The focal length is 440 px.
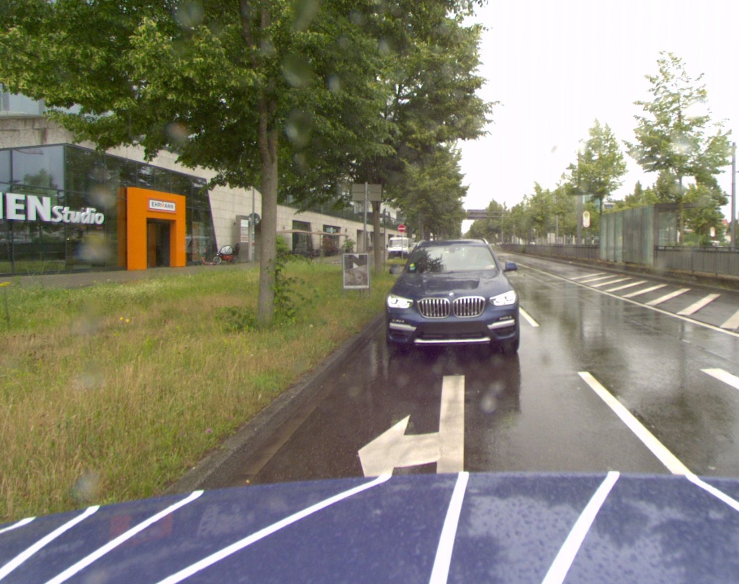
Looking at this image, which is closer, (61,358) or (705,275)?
(61,358)

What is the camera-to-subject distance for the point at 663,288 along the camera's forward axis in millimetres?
13319

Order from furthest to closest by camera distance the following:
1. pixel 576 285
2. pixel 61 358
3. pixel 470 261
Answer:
pixel 576 285
pixel 470 261
pixel 61 358

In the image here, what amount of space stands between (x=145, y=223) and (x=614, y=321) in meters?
23.1

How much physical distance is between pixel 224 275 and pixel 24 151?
929cm

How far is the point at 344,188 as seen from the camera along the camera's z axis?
1909cm

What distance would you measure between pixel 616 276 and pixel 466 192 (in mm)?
18037

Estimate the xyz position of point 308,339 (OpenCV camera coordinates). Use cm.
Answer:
(-78, 66, 688)

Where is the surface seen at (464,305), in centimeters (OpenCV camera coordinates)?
(125, 18, 552)

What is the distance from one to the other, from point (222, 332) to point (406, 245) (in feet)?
115

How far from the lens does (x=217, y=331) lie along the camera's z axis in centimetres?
735

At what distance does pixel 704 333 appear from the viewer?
6976 mm

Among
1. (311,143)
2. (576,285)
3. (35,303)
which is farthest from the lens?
(576,285)

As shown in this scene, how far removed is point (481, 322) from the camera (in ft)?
18.4

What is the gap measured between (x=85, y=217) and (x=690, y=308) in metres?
23.3

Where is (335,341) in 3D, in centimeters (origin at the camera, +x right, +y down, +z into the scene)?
(-41, 75, 718)

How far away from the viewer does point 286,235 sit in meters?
43.2

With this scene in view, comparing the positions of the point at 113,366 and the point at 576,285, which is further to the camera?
the point at 576,285

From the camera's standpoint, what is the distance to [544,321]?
9025mm

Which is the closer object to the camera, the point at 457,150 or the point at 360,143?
the point at 360,143

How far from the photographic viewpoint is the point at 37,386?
5.29m

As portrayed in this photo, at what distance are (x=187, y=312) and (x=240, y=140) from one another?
4421 mm

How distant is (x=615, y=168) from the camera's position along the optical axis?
22.9 meters
